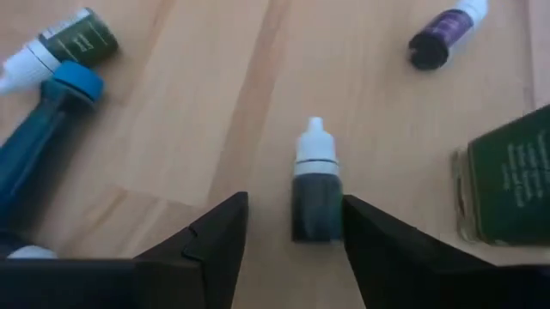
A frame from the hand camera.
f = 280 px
<question>Before grasping the purple bottle at pixel (442, 35), should you move the gripper right?</question>
<answer>yes</answer>
<question>In the wrist view, how should the gripper be shifted to sit in line with the blue tube at pixel (43, 142)?</question>
<answer>95 millimetres to the left and 25 millimetres up</answer>
<question>How far do I shift left or right to line up with the white cap at pixel (316, 150)?</question>
<answer>6 millimetres to the right</answer>
<question>How far in the gripper's pointing direction does the purple bottle at pixel (442, 35) lie beyond the fingertips?</question>
<answer>35 millimetres</answer>
<question>What vertical jog, in the gripper's frame, puts the fingertips in line with the purple bottle at pixel (442, 35)?</question>
<answer>62 millimetres up</answer>
<question>From the wrist camera's point of view, how high or low is the white cap at pixel (316, 150) relative to the gripper's aim?</question>
<answer>21 millimetres up</answer>
